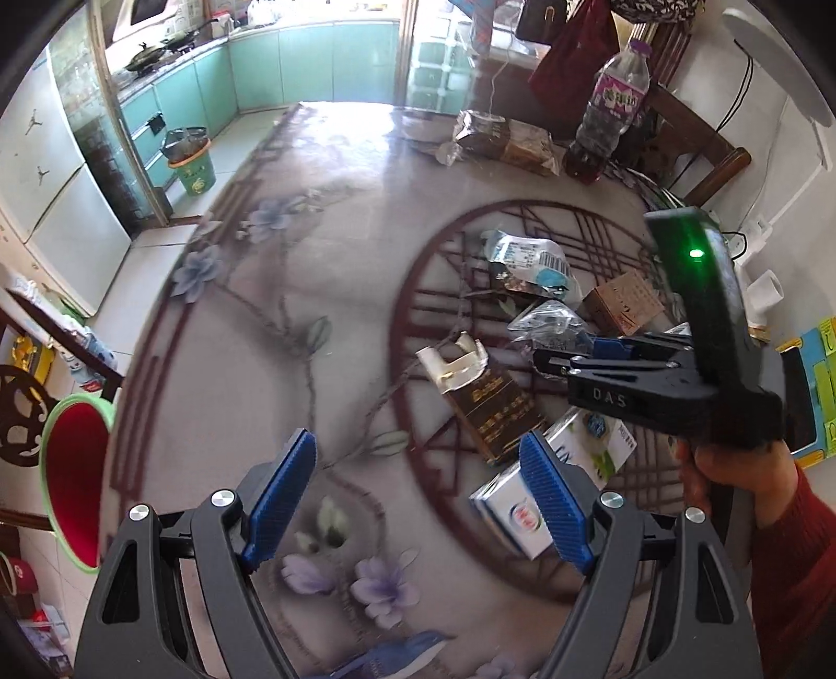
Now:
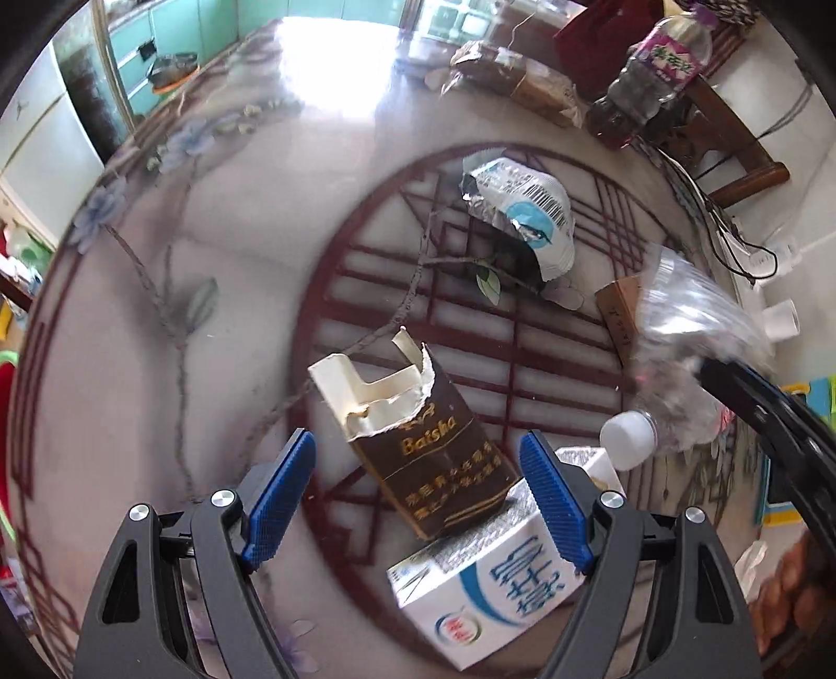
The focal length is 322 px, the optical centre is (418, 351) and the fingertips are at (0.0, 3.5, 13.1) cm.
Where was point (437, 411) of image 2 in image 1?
[491, 373]
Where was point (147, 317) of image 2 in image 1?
[272, 344]
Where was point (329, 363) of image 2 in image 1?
[425, 353]
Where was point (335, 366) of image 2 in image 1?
[429, 354]
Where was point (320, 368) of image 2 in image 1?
[420, 356]
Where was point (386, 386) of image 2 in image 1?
[459, 364]
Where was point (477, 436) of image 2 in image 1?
[517, 389]
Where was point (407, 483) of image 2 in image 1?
[479, 418]
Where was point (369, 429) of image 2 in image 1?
[454, 385]
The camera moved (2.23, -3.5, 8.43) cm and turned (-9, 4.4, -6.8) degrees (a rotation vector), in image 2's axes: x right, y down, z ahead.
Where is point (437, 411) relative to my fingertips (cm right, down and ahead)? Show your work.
In image 1: (491, 373)
Lens distortion: small
With the camera's turn undone = (491, 373) rotated by (9, -4.4, 6.8) degrees = (465, 329)
Disparity in y = 329 − 411 = -82 px
Pixels from centre = 329 − 351 = -22 px
Depth = (focal length × move down − pixels from centre × move ahead) ÷ disparity = (322 × (-3.5) − (-22) × 8.43) ÷ (-82) = (-1127 − (-185.46)) ÷ (-82) = -941.54 ÷ (-82) = 11.5 cm
Right of the camera = (x − centre x) × depth ÷ focal length = (437 − 418) × 11.5 ÷ 322 = 0.7 cm
Down from the camera = (y − centre y) × depth ÷ focal length = (411 − 351) × 11.5 ÷ 322 = 2.1 cm
Offset = (right, down, depth) − fingertips = (0.7, 2.1, 11.5) − (0.0, 3.5, 13.1) = (0.7, -1.4, -1.6) cm
Would closing now pinch that exact spot? maybe
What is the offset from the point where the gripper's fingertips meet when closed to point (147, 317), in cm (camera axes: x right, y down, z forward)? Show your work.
In image 1: (272, 344)
Lens distortion: too large to triangulate
Depth ≈ 12.6 cm
Right of the camera ≈ -14.6 cm
Down from the camera ≈ -1.9 cm
Offset = (right, down, depth) − fingertips = (-14.6, -1.9, 12.6) − (0.0, 3.5, 13.1) = (-14.6, -5.4, -0.5) cm
Would closing now pinch that exact spot? no
